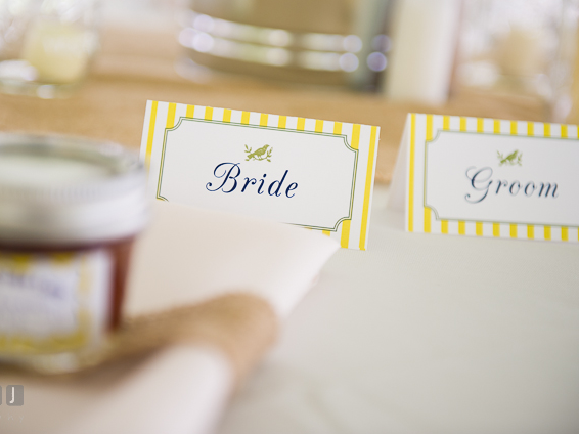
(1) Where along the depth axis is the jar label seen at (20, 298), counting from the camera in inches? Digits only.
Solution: 11.7
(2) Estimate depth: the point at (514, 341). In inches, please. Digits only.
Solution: 14.7
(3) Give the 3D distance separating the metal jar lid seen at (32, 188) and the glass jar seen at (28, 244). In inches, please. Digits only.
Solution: 0.7
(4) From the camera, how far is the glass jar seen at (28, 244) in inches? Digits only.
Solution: 11.6
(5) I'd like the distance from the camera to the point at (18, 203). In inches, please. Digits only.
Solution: 11.6
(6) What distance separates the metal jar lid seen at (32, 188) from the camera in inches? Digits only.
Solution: 11.6
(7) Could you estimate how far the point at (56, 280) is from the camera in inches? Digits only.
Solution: 11.8
